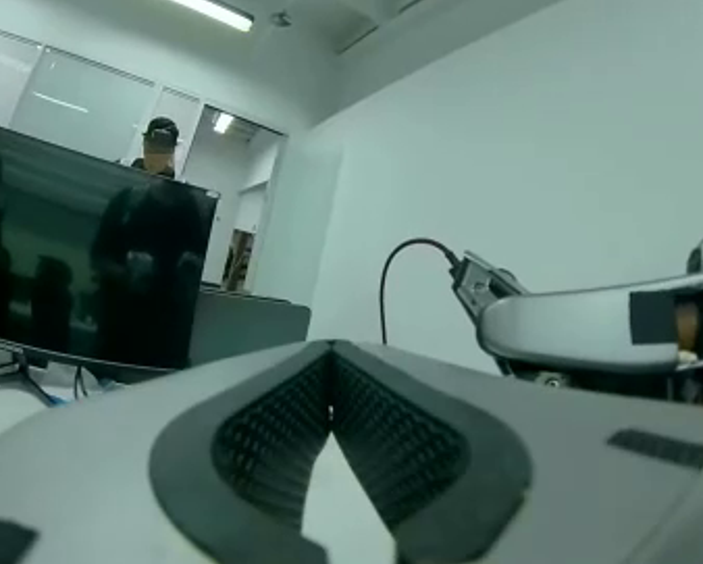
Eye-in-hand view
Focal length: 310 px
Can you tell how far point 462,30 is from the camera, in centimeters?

173.0 cm

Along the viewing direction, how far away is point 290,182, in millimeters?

3030 mm

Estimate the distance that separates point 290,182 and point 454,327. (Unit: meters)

2.252 m

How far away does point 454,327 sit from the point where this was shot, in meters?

1.503 m

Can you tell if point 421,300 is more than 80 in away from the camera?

nope

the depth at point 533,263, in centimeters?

121.1 cm

